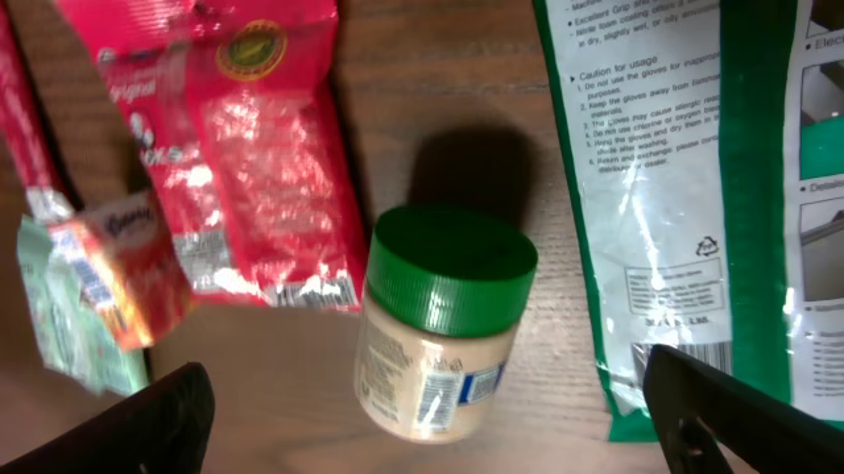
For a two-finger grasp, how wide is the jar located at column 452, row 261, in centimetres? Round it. roughly 6 centimetres
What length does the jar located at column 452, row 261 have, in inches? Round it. I'd say 4 inches.
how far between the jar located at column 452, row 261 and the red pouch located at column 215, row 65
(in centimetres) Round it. 12 centimetres or so.
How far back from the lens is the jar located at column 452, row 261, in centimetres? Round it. Estimated at 15 centimetres.
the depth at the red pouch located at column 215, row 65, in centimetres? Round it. Depth: 17 centimetres.
